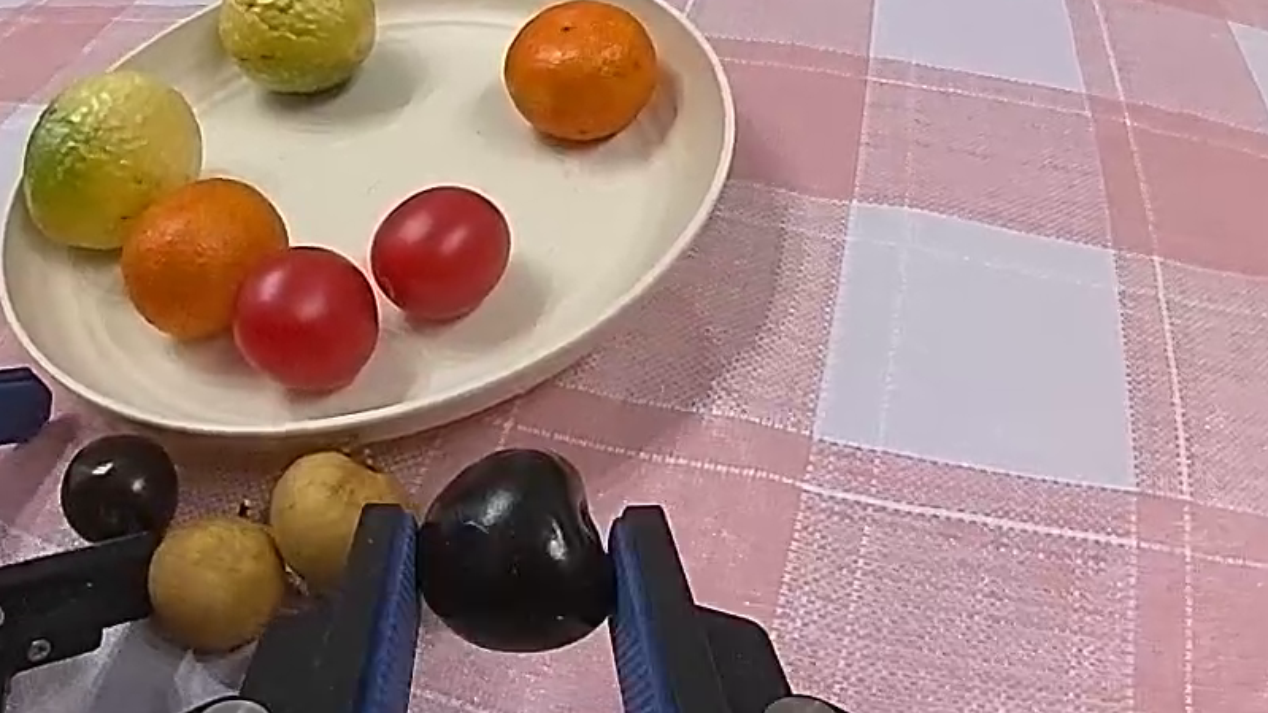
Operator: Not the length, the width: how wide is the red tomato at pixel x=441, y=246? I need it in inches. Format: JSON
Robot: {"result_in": 1.2}
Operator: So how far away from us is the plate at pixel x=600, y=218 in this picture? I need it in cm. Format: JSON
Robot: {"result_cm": 24.3}
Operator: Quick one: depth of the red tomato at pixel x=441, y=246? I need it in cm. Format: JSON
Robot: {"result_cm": 20.9}
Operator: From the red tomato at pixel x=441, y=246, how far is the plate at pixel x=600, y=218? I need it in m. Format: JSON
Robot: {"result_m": 0.051}
